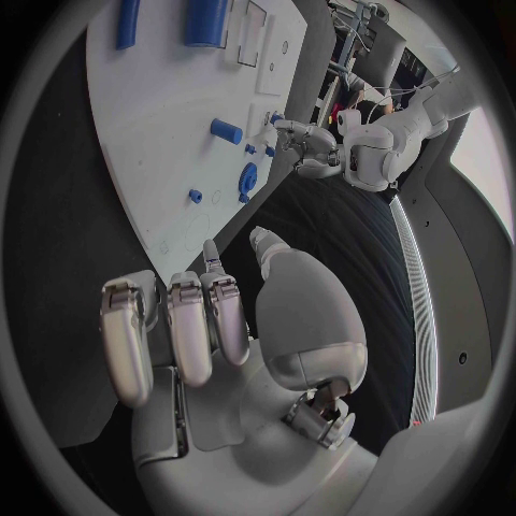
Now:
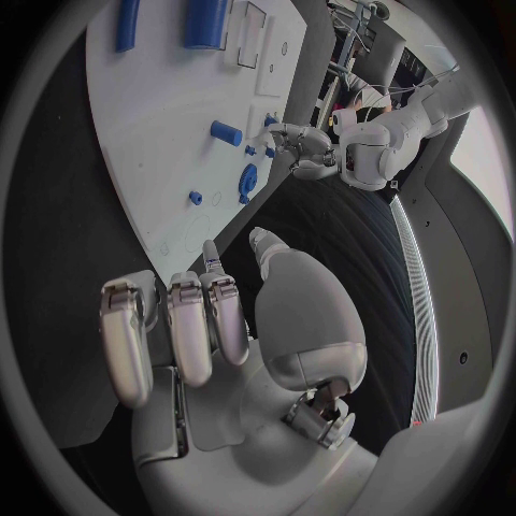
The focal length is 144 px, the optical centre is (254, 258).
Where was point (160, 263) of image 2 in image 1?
[160, 262]
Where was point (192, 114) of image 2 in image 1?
[193, 112]
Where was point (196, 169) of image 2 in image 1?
[196, 167]
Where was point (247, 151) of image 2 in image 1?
[247, 149]
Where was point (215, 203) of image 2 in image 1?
[215, 202]
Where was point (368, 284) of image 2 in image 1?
[367, 284]
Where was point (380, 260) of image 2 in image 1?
[379, 260]
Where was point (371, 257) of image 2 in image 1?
[371, 257]
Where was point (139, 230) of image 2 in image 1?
[138, 228]
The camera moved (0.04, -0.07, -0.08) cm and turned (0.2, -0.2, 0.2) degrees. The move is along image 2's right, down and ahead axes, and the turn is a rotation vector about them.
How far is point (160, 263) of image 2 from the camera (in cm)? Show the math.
In image 1: (160, 262)
Lens distortion: too large to triangulate
Estimated depth ≈ 18.8 cm
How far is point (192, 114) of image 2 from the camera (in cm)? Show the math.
In image 1: (193, 112)
Lens distortion: too large to triangulate
Estimated depth ≈ 11.0 cm
